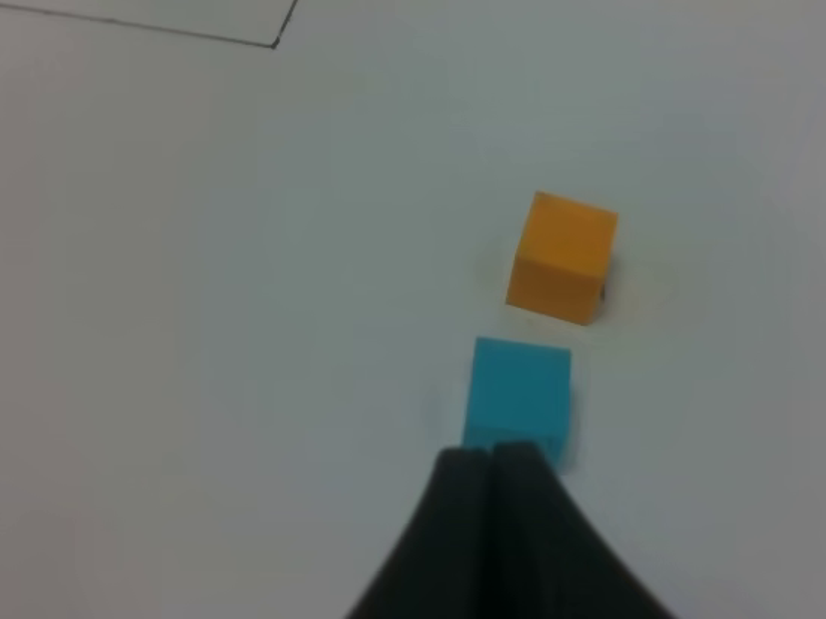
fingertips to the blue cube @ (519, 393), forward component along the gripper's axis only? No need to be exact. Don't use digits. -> Twenty-one centimetres
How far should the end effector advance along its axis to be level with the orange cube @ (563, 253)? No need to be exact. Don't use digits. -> Twenty-seven centimetres
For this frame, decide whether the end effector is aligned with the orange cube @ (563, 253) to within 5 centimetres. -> Nope
